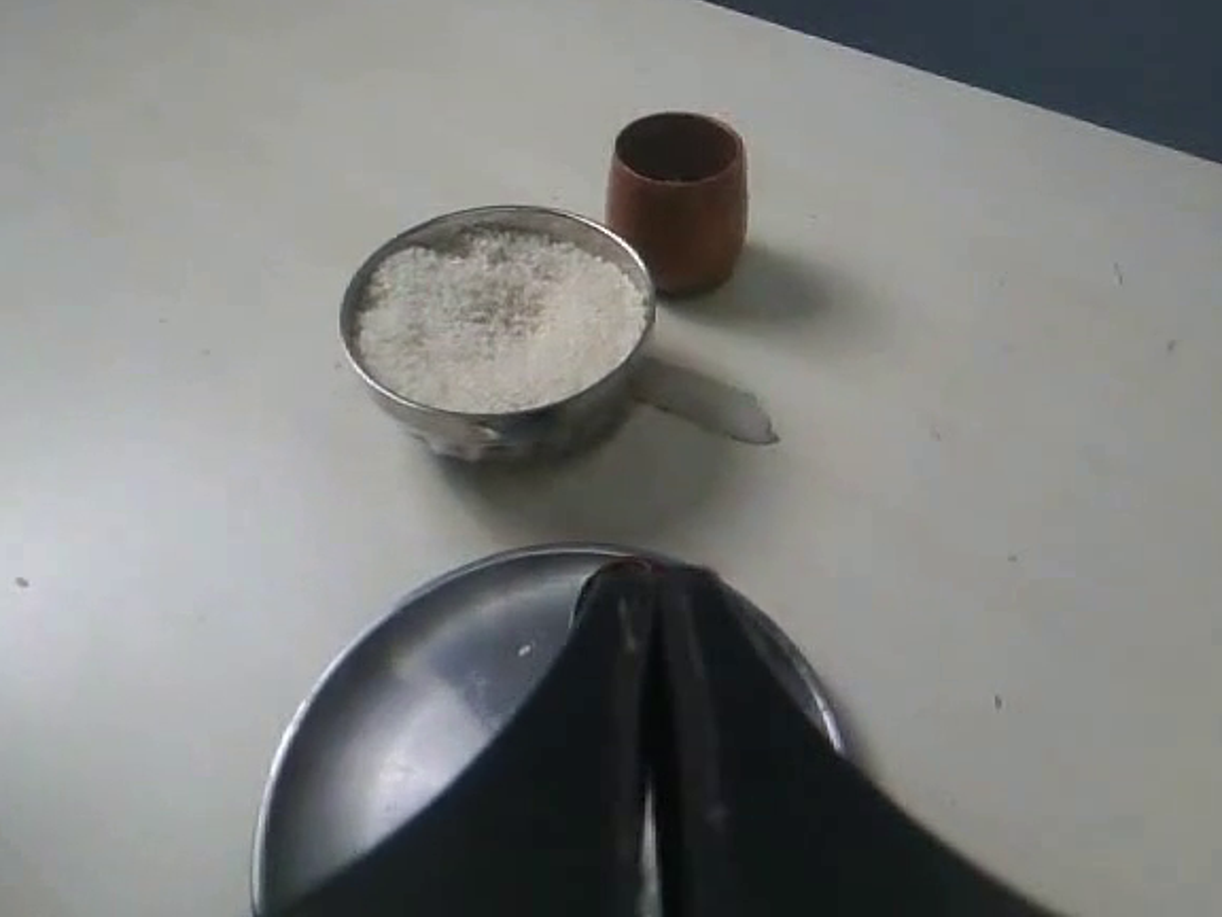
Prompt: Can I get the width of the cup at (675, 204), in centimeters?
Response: around 7.0cm

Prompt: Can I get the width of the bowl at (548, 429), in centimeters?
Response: around 13.3cm

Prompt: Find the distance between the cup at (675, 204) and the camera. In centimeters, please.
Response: around 50.6cm

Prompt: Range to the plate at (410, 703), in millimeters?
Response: around 390mm

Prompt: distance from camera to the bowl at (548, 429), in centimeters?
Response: around 43.2cm

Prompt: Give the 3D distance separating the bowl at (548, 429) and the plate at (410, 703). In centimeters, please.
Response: around 11.7cm

